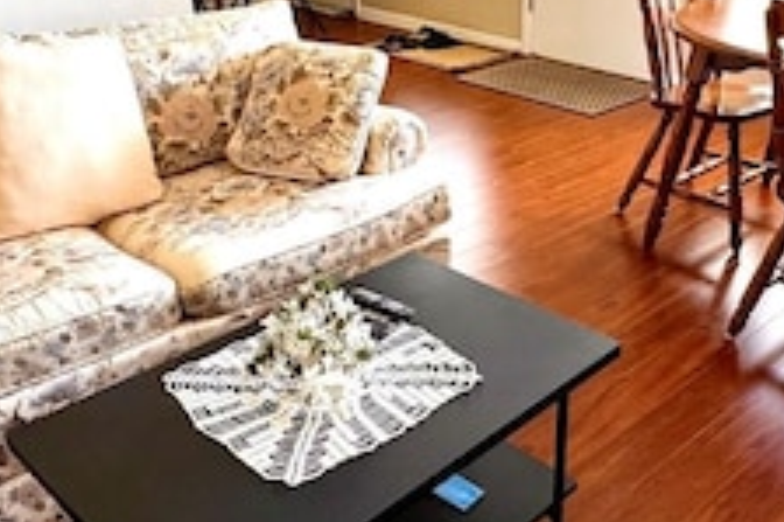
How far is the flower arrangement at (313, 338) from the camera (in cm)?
144.5
